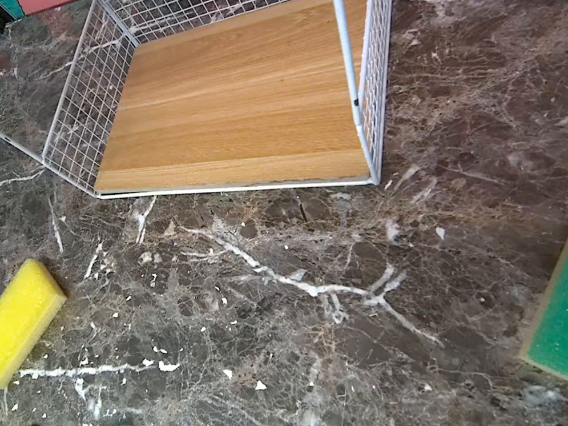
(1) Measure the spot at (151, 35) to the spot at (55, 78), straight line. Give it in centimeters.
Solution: 18.9 cm.
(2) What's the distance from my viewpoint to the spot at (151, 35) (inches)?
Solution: 18.8 in.
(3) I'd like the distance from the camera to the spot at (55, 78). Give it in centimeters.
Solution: 54.1 cm.
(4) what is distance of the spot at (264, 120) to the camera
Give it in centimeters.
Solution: 35.7 cm.
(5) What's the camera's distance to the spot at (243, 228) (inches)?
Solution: 13.4 in.
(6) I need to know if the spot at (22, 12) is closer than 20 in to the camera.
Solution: No.
